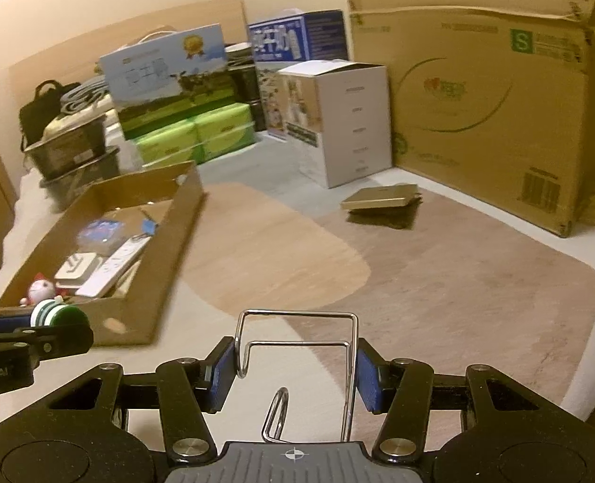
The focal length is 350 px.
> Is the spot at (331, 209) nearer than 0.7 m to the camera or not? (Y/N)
Y.
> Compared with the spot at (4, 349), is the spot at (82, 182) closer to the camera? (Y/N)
N.
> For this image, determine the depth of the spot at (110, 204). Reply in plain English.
0.603 m from the camera.
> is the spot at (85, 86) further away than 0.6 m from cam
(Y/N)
Y.
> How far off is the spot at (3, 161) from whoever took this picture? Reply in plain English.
1.341 m, roughly.
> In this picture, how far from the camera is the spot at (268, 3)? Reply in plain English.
That's 1.601 m.
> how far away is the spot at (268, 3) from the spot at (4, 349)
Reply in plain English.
I get 2.008 m.
